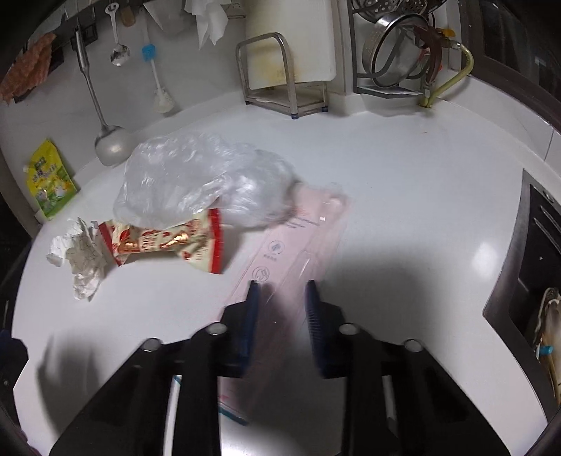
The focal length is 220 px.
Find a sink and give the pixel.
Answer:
(540,274)

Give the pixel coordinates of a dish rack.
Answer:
(353, 52)

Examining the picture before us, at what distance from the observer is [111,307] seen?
137 mm

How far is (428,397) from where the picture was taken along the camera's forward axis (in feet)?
0.134

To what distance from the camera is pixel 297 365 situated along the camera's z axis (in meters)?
0.104

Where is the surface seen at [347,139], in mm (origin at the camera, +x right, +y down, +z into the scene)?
(90, -137, 265)

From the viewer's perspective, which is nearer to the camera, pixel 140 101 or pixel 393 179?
pixel 393 179

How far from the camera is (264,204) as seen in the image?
6.18 inches

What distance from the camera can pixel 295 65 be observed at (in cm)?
26.1

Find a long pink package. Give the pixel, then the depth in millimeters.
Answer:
(302, 239), 162 millimeters

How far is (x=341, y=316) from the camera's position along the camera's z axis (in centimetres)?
8.8

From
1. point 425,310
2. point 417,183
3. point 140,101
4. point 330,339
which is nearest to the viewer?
point 330,339

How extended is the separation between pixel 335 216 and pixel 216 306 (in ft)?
0.376

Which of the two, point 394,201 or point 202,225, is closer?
point 202,225

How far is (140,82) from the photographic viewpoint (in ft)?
0.984

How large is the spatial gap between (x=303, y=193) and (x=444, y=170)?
7.47 inches

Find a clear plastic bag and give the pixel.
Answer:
(207, 182)

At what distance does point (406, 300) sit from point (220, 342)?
0.371 feet

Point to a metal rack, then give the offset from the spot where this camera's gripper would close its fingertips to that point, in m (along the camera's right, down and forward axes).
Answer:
(288, 67), offset (0.009, -0.312, 0.134)

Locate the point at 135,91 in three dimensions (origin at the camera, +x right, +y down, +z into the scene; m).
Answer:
(-0.324, -0.327, 0.308)

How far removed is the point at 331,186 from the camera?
0.654 feet

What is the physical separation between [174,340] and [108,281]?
0.107m
